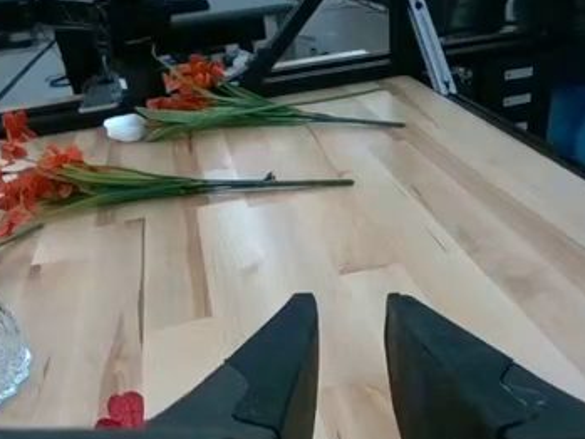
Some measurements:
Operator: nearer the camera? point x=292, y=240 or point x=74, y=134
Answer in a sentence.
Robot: From the camera's viewpoint, the closer of point x=292, y=240 and point x=74, y=134 is point x=292, y=240.
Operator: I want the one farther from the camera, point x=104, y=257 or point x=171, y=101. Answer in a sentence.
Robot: For point x=104, y=257 versus point x=171, y=101, the deeper object is point x=171, y=101.
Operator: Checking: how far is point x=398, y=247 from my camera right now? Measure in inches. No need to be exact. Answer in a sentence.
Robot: Along the camera's viewing axis, point x=398, y=247 is 15 inches out.
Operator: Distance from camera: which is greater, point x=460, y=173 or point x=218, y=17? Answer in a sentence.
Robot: Checking point x=460, y=173 against point x=218, y=17, the farther from the camera turns out to be point x=218, y=17.
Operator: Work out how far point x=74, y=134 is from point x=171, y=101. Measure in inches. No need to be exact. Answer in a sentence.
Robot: The distance from point x=74, y=134 to point x=171, y=101 is 5 inches.
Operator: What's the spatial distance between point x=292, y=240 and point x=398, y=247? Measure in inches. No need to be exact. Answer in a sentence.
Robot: A straight line from point x=292, y=240 to point x=398, y=247 would be 3 inches long.
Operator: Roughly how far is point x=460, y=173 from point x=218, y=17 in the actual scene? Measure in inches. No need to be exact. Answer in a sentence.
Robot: In the real scene, point x=460, y=173 and point x=218, y=17 are separated by 27 inches, point to point.
